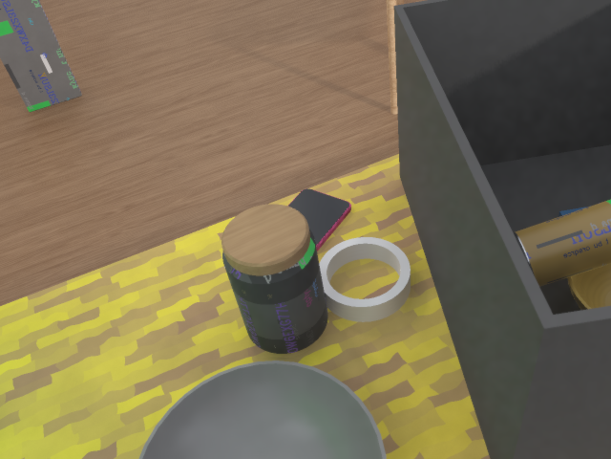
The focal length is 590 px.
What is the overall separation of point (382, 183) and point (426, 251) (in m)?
0.14

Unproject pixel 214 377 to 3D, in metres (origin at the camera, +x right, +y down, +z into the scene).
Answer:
(-0.077, 0.125, 0.503)

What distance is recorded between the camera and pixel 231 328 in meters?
0.60

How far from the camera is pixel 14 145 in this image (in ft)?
7.06

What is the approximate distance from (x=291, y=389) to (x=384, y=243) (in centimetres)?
19.5

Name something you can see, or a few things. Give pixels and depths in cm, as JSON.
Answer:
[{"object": "jar", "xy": [276, 277], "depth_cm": 49.6}, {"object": "can", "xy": [602, 233], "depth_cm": 49.1}]

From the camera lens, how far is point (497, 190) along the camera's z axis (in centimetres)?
69.2

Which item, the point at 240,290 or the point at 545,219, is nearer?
the point at 240,290

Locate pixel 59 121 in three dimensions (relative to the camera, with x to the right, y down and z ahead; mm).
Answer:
(-919, -401, 2232)

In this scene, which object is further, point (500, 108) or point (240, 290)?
point (500, 108)

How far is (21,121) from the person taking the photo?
2270 mm

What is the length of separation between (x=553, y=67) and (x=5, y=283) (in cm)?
152.0

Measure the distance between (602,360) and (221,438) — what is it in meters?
0.32

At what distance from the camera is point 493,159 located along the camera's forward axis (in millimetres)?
723

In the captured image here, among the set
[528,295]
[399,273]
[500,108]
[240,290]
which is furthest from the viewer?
[500,108]

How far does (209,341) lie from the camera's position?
23.50 inches

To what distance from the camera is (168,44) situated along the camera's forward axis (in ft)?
8.47

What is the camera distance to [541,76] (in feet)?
2.13
